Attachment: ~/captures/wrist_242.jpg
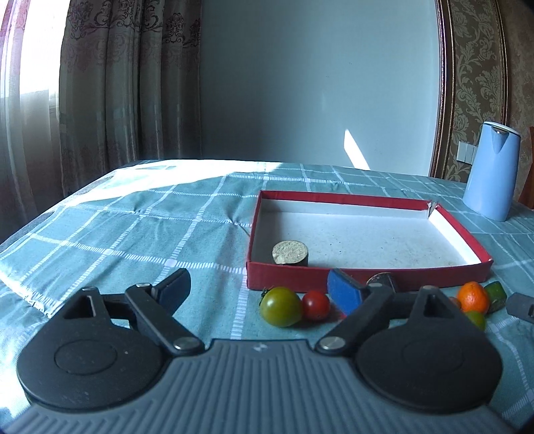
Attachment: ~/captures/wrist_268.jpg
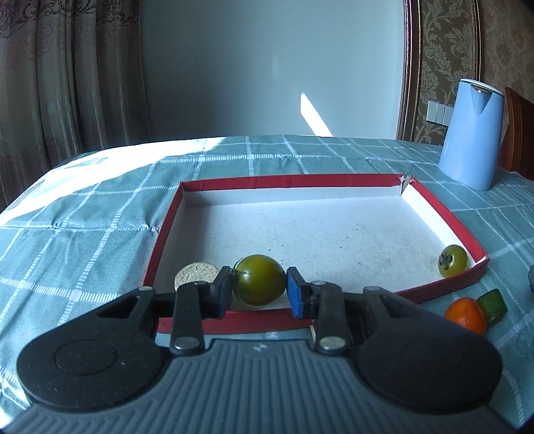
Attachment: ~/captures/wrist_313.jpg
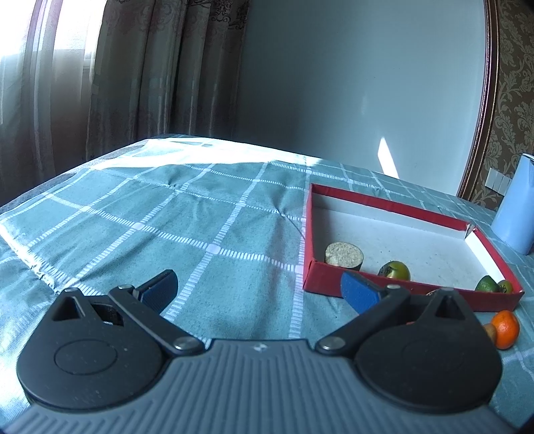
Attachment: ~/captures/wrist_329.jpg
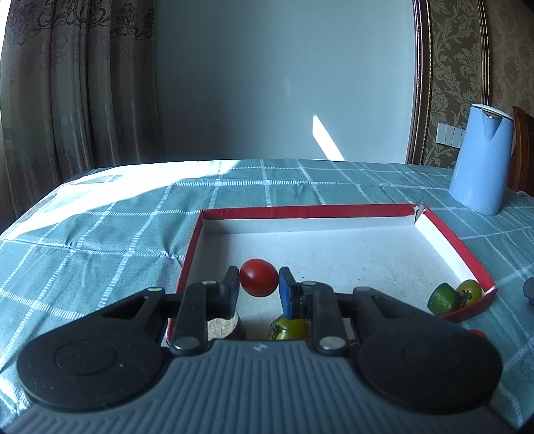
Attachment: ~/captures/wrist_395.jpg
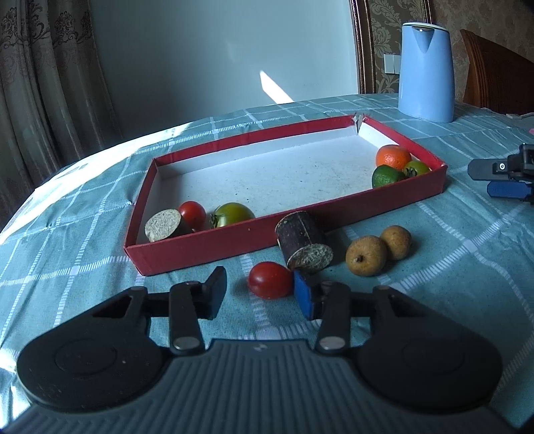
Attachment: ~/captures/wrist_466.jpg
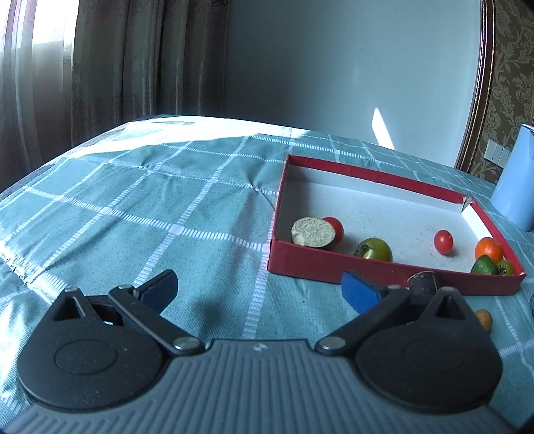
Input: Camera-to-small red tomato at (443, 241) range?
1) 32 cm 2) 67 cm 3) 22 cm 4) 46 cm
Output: 3
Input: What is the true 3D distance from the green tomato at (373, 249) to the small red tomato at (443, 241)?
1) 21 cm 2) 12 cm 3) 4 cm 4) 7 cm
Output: 2
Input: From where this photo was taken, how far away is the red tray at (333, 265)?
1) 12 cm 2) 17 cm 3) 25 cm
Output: 2
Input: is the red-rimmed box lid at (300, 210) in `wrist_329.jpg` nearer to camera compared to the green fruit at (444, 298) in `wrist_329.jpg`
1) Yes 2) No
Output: 2
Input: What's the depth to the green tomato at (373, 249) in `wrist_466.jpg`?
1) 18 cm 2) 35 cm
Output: 1
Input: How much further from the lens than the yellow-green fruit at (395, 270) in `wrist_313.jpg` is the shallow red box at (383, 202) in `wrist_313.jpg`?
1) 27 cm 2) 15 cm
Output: 2
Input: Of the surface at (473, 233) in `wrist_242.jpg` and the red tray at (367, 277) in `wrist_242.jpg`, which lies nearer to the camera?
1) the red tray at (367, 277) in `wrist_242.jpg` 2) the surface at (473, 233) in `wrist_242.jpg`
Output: 1
